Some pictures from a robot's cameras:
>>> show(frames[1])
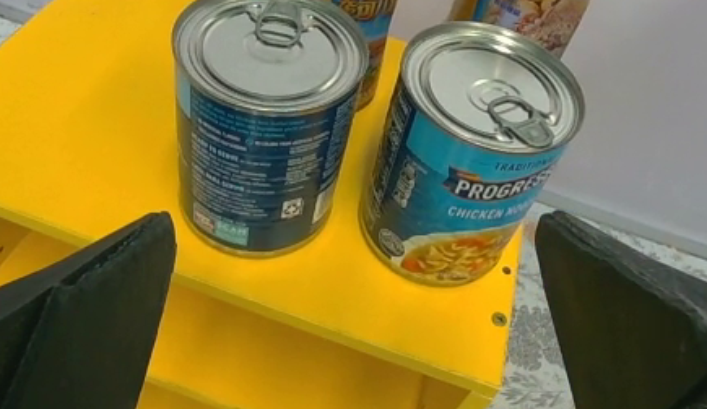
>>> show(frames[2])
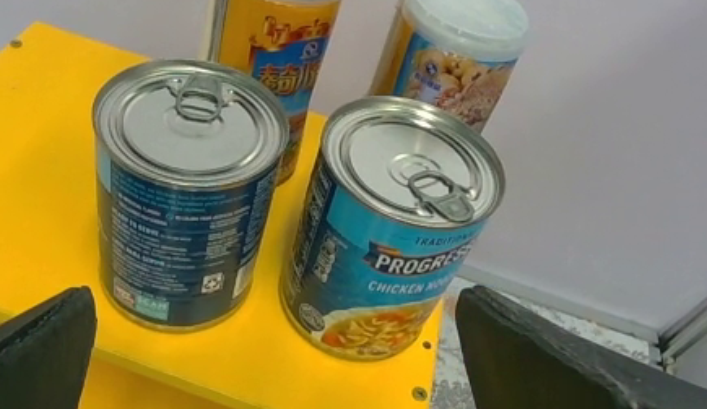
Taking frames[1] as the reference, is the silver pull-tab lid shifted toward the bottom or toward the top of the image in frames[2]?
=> toward the bottom
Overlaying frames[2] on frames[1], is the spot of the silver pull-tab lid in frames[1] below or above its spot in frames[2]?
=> above
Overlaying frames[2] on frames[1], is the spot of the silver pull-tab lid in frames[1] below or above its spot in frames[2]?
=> above
